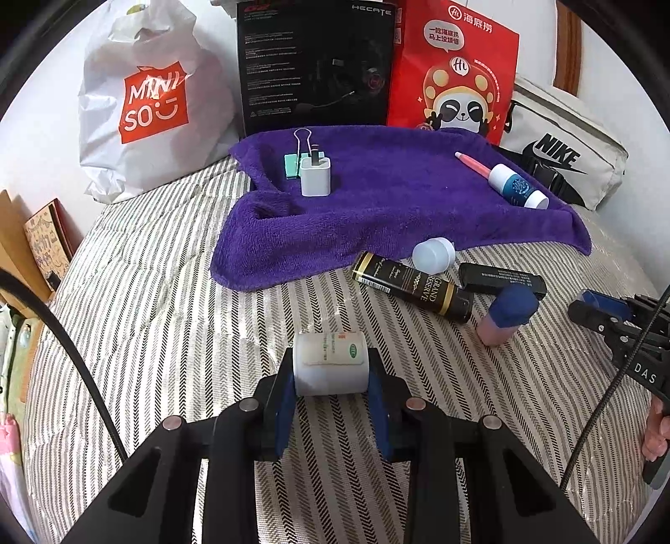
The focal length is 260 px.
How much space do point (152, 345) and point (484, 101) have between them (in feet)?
1.704

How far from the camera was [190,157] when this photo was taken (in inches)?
10.00

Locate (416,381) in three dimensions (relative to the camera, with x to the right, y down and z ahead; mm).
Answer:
(43, 46, 119)

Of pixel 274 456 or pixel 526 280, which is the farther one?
pixel 526 280

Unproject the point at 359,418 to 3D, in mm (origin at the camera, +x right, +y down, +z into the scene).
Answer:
(13, 60, 108)

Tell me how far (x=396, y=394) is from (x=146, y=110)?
0.326m

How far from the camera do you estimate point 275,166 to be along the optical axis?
24.6 centimetres

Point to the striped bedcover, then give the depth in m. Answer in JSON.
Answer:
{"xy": [176, 318], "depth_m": 0.143}

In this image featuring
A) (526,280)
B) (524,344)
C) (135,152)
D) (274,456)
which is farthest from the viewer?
(135,152)

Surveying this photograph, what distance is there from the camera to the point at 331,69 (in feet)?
0.809

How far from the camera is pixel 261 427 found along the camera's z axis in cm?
7.0

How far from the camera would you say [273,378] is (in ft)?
0.316

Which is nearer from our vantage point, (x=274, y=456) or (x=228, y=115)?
(x=274, y=456)

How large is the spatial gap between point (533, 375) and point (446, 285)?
0.084 metres

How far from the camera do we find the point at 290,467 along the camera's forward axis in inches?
3.65

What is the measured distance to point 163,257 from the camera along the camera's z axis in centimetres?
17.9

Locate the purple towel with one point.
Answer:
[398,201]

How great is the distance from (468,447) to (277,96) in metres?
0.384

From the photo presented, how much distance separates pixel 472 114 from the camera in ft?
0.975
